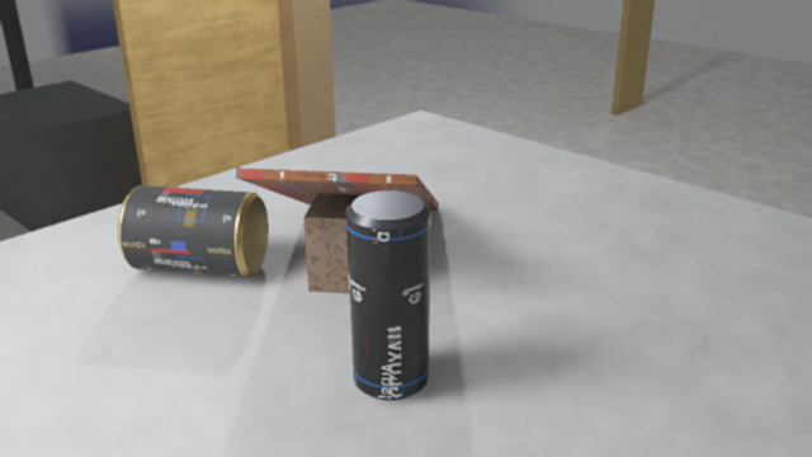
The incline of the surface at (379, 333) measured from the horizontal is 90 deg.
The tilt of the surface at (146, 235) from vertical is 17 deg.
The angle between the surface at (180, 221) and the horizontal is 52 deg.
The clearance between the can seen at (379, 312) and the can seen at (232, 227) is 14.9 cm.
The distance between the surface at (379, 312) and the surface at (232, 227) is 19.9 cm.
